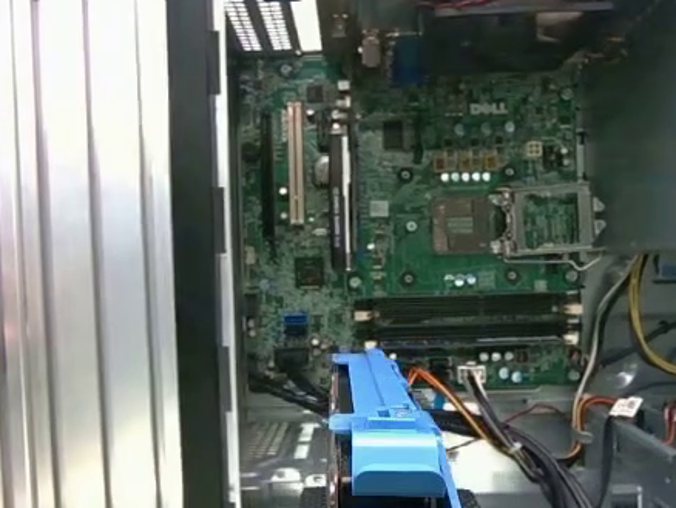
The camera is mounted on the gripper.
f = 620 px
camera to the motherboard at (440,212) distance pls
443 mm
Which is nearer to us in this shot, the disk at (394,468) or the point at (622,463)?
the disk at (394,468)
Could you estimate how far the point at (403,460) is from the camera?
117 mm
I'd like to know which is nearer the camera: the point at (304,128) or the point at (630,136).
the point at (630,136)
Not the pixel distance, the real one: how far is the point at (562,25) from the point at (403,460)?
296 mm
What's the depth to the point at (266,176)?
442 mm
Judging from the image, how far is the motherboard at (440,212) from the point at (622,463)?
203 mm
